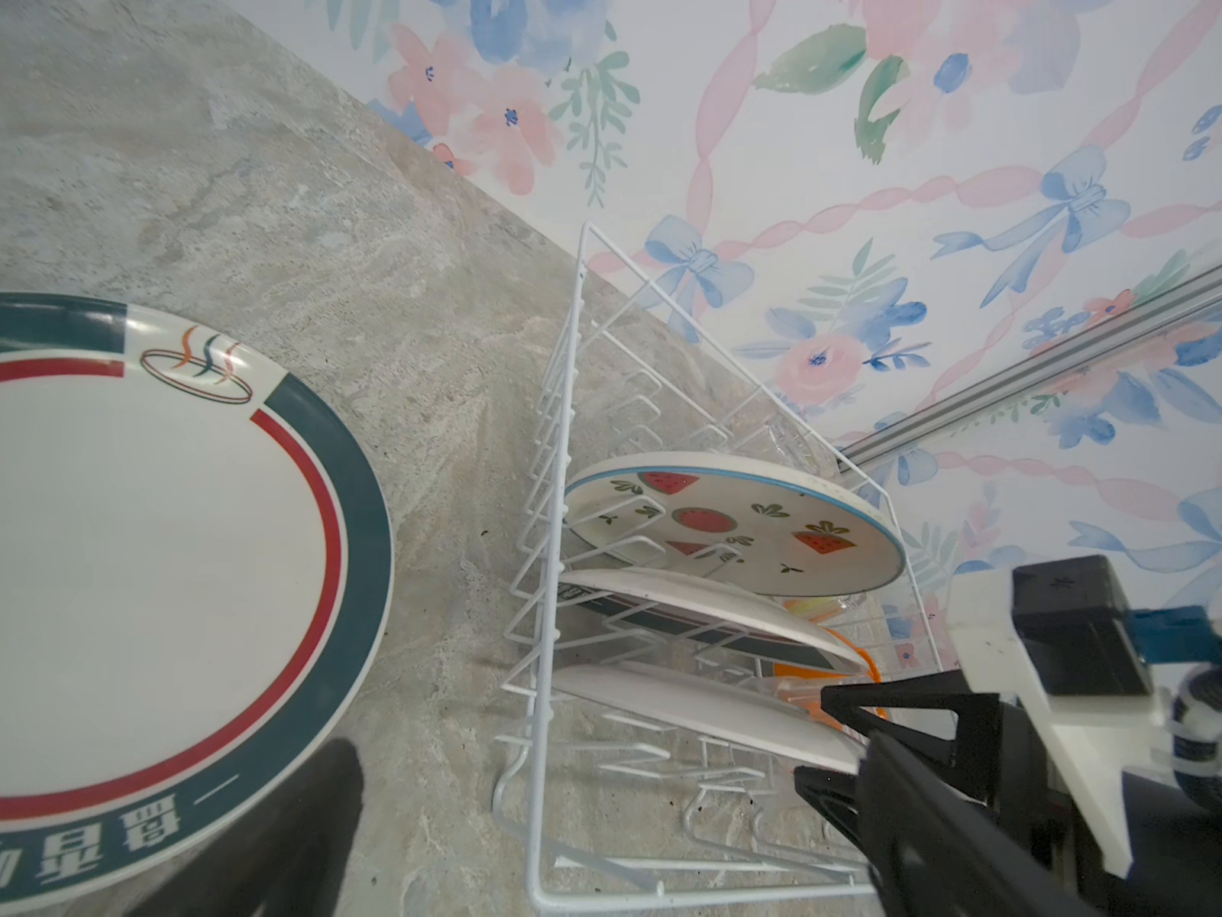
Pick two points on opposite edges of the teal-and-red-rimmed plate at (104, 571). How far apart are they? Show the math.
Physical span ≈ 19.8 cm
Opposite edges: (140, 306), (140, 870)
Span in pixels = 870 - 306 = 564 px
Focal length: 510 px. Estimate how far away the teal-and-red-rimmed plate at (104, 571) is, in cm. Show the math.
Depth = focal length * physical span / span in pixels = 510 * 19.8 / 564 = 17.9 cm
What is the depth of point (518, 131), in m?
0.447
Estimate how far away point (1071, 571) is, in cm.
16.0
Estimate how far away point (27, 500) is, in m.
0.182
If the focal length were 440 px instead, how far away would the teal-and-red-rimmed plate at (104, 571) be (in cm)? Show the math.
Depth = focal length * physical span / span in pixels = 440 * 19.8 / 564 = 15.4 cm
